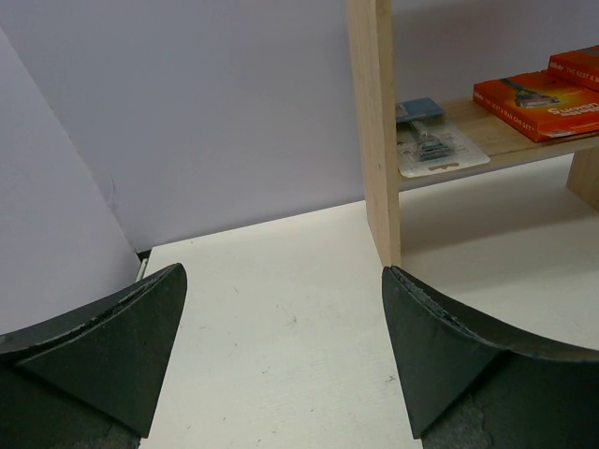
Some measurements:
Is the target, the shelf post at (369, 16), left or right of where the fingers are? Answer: Right.
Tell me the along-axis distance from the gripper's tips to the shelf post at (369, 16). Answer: 32.2 centimeters.
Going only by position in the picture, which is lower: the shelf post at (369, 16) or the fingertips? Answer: The fingertips.
